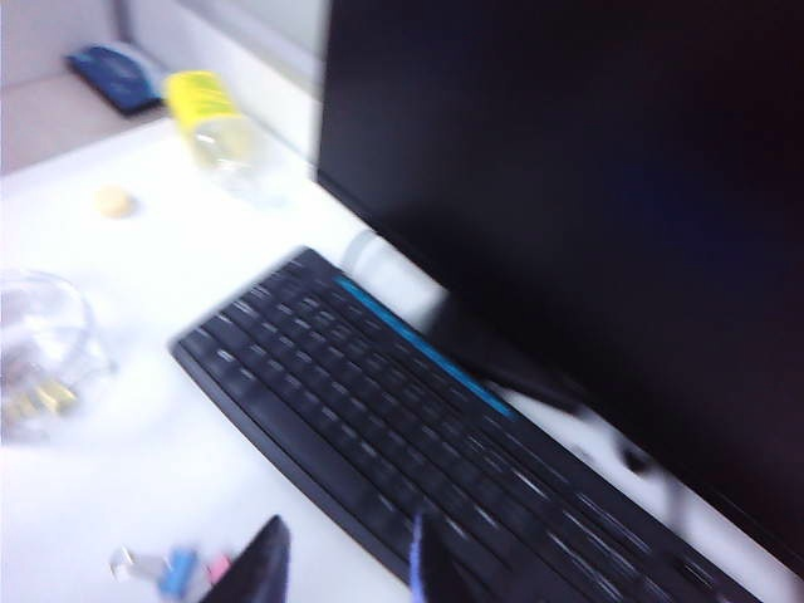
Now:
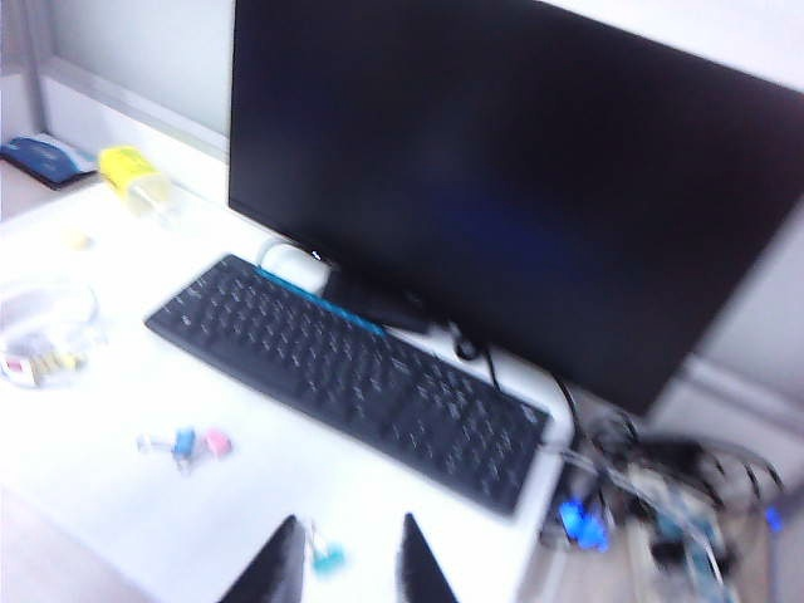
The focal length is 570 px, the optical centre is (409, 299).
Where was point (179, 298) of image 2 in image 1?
[222, 315]
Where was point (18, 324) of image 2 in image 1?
[10, 327]
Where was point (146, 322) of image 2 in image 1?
[171, 348]
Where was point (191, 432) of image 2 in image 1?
[192, 554]
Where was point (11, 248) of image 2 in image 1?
[36, 206]
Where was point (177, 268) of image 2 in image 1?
[239, 256]
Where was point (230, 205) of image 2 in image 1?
[314, 179]
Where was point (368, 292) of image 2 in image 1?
[497, 334]
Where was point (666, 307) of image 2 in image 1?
out of view
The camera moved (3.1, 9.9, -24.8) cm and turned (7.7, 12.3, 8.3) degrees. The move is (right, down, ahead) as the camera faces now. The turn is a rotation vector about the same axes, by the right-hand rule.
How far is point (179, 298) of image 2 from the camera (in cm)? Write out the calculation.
Match in image 1: (222, 315)
Lens distortion: small
With the camera's turn undone = (222, 315) rotated by (-7.7, -12.3, -8.3) degrees = (80, 438)
Shift in y = 438 - 298 = 140 px
Pixels from centre = 438 - 299 = 139 px
Depth = (focal length * move down - pixels from centre * move ahead) / shift = (570 * 9.9 - 139 * (-24.8)) / 140 = (5643 - (-3447.2)) / 140 = 9090.2 / 140 = 64.9 cm
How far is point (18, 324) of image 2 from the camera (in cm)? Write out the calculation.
Match in image 1: (10, 327)
Lens distortion: small
With the camera's turn undone = (10, 327) rotated by (-7.7, -12.3, -8.3) degrees = (-206, 501)
Shift in x = -206 - 18 = -224 px
Pixels from centre = -206 - 409 = -615 px
Depth = (focal length * move right - pixels from centre * move ahead) / shift = (570 * 3.1 - (-615) * (-24.8)) / (-224) = (1767 - 15252) / (-224) = -13485 / (-224) = 60.2 cm
